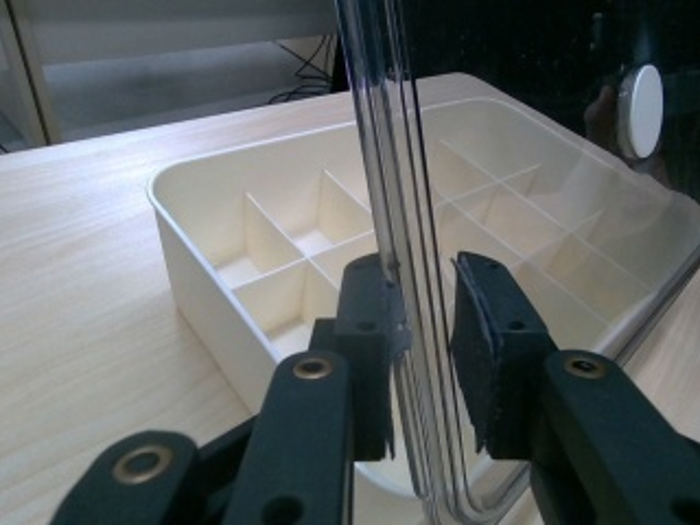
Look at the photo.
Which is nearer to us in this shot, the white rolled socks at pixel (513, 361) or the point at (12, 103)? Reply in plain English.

The camera can't see the white rolled socks from here.

From the point at (558, 182), how far is the point at (68, 285)? Reply in plain English.

Close to 25.9 cm.

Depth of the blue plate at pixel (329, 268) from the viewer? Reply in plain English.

This photo doesn't show any blue plate.

Point to the lid, then give the depth in cm.

(569, 132), 18.7 cm

The point at (532, 167) from the point at (47, 38), distance? Reply in plain English.

I'd say 141.8 cm.

